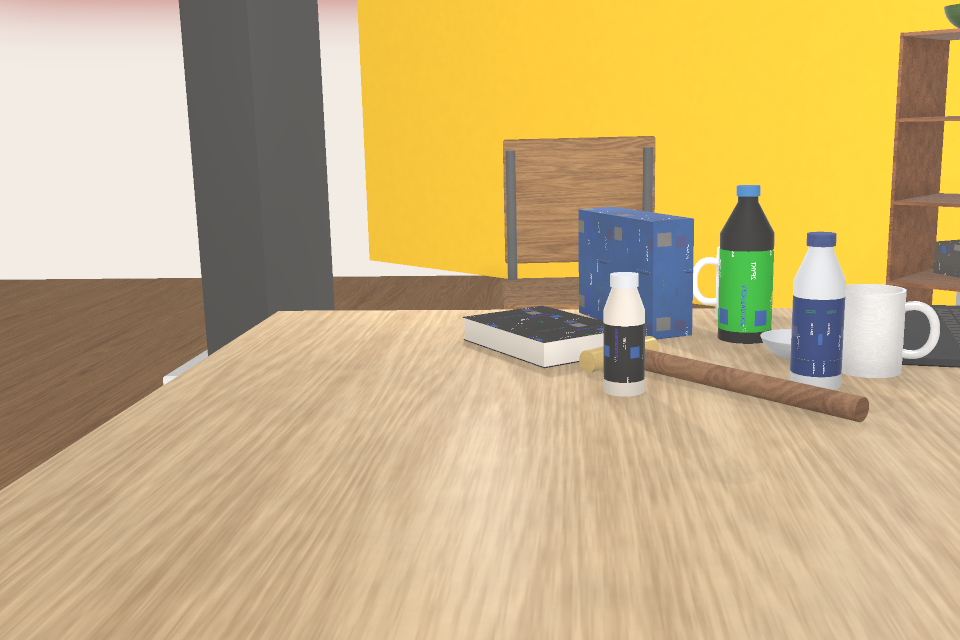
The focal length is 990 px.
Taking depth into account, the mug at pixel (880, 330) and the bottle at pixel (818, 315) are 10cm apart.
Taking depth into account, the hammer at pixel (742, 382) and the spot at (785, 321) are 41cm apart.
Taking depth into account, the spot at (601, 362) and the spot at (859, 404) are 31cm apart.
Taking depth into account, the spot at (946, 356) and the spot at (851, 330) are 13cm apart.
